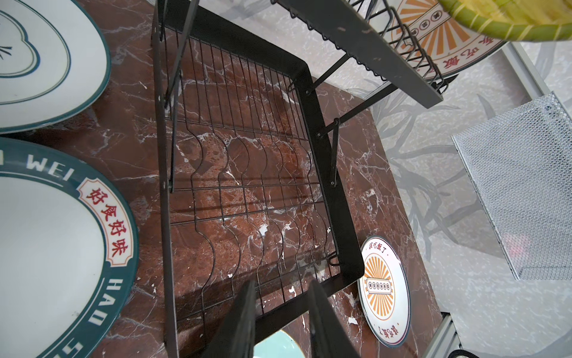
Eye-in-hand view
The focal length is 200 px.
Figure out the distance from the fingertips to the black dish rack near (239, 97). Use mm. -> 351mm
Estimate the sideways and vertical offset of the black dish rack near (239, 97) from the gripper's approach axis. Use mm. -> 85mm to the left, then 44mm up
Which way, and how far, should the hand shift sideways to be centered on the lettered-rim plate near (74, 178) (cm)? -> 20.3cm to the left
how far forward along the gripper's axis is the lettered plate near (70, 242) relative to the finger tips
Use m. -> 0.077m
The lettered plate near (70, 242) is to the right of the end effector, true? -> No
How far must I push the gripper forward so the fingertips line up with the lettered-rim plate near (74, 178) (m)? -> 0.110m
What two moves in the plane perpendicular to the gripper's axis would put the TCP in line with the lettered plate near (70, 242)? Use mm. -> 198mm to the left, then 45mm down
